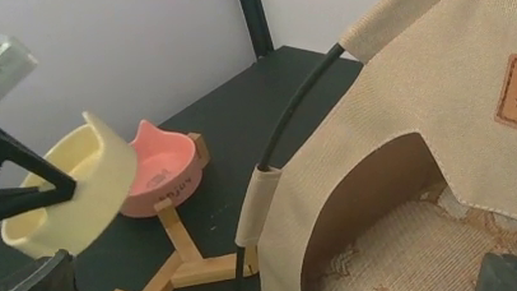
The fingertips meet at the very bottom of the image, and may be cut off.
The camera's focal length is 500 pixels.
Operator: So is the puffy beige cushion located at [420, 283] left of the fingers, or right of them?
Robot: right
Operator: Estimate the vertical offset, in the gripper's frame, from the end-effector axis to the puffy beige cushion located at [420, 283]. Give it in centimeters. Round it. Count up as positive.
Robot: -18
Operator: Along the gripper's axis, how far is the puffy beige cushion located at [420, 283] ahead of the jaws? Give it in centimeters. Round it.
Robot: 18
